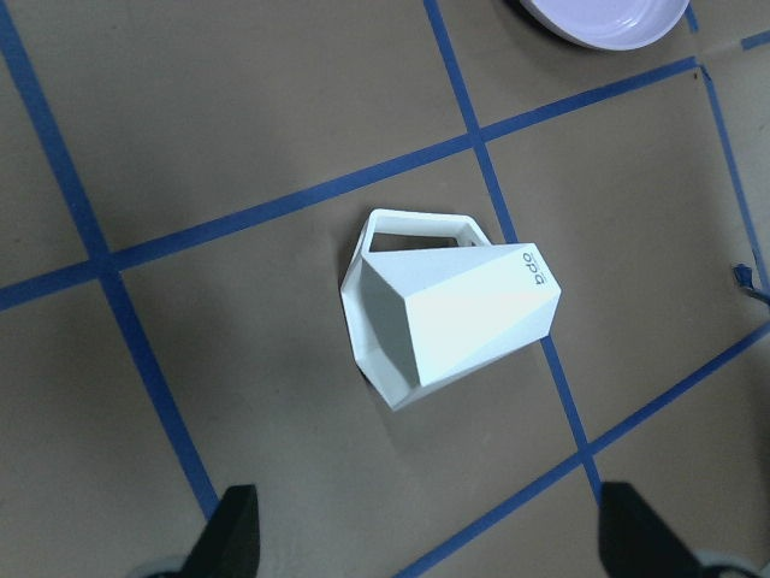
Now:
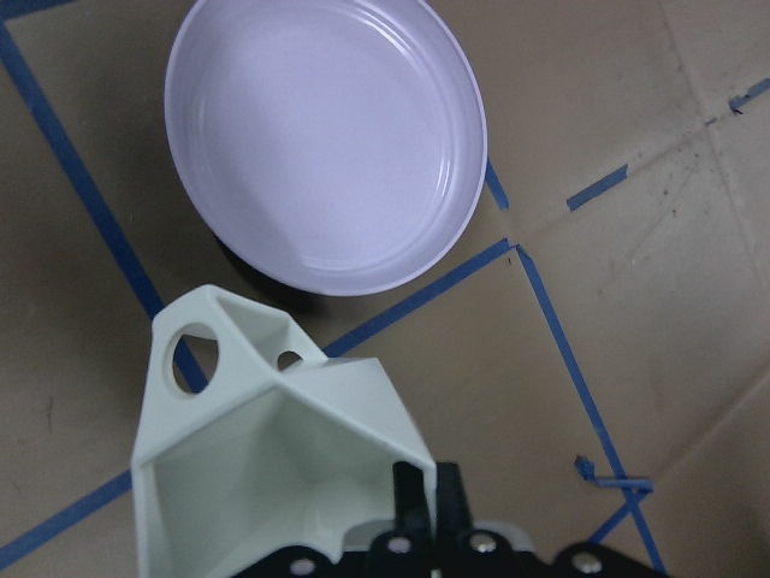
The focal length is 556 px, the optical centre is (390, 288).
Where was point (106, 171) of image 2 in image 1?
out of view
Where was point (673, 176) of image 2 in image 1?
out of view
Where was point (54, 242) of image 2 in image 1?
out of view
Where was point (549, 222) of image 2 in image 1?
[726, 53]
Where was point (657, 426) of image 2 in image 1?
out of view
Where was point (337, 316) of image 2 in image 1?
[570, 76]
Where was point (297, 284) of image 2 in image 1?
[561, 22]
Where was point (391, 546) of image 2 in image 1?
on the gripper
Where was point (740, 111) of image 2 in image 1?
out of view
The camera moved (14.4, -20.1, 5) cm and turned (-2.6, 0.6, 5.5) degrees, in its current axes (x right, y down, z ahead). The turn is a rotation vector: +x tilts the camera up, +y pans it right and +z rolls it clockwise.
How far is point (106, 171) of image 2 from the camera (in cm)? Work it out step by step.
In image 1: out of view, so can't triangulate
Depth ≈ 29.5 cm
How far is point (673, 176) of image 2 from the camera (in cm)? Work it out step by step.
In image 1: out of view, so can't triangulate
Depth ≈ 48.0 cm
